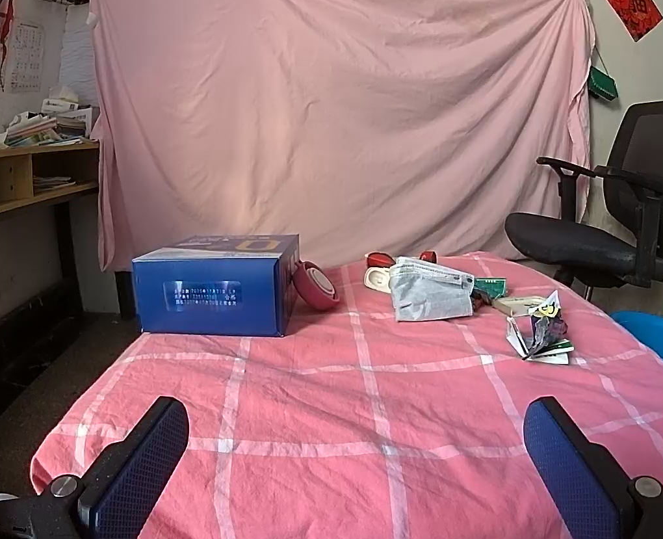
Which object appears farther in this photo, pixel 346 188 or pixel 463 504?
pixel 346 188

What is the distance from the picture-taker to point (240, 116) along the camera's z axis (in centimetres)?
129.8

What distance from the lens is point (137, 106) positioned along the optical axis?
1.241 metres

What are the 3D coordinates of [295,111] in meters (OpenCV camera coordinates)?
(-0.128, -0.547, 1.306)

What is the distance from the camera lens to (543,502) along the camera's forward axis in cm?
18.4

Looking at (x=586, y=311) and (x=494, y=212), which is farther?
(x=494, y=212)

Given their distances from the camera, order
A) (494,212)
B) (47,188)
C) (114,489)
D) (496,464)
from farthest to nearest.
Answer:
(494,212) → (47,188) → (496,464) → (114,489)

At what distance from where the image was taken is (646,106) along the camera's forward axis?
0.957 metres

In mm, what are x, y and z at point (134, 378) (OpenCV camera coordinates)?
(-156, 84, 280)

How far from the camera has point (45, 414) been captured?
91.7 cm

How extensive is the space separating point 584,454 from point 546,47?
1.640m

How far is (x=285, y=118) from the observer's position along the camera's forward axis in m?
1.311

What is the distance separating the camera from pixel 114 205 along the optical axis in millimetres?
1259

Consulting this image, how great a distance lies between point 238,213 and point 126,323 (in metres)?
0.672

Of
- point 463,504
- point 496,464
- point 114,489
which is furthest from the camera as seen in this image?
point 496,464

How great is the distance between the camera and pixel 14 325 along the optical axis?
1.091 meters

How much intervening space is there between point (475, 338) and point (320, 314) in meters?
0.161

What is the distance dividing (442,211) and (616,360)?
1110 mm

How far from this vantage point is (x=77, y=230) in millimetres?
1431

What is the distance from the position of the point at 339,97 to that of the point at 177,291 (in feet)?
3.735

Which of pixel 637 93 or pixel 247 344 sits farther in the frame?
pixel 637 93

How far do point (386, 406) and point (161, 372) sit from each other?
0.177 meters

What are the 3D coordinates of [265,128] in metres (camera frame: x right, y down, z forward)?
(-0.231, -0.490, 1.315)
